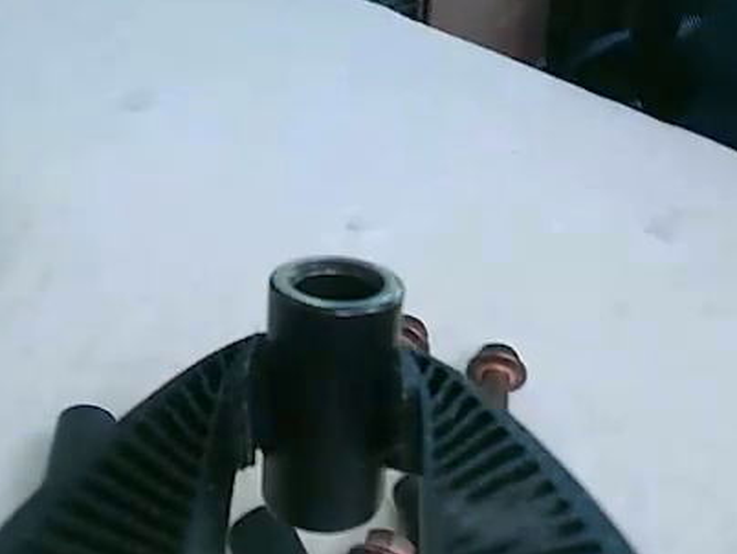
Please tell me the depth of the black sleeve at column 332, row 433 as seen from the camera.
1) 0.123 metres
2) 0.066 metres
1
Point column 587, row 99 closer than point column 677, row 419?
1) Yes
2) No
2
If you measured from the camera, would point column 444, row 433 or point column 688, row 398 be closer?
1) point column 444, row 433
2) point column 688, row 398
1
hey which is further back, point column 631, row 266 or point column 107, row 57
1) point column 107, row 57
2) point column 631, row 266
1
How far off is point column 32, row 250 from whoever took this picture?
1) 0.303 metres
2) 0.804 metres
3) 0.494 metres
1
how far the black sleeve at column 332, row 433 from point column 631, row 266
1) 0.493 metres
2) 0.252 metres
2
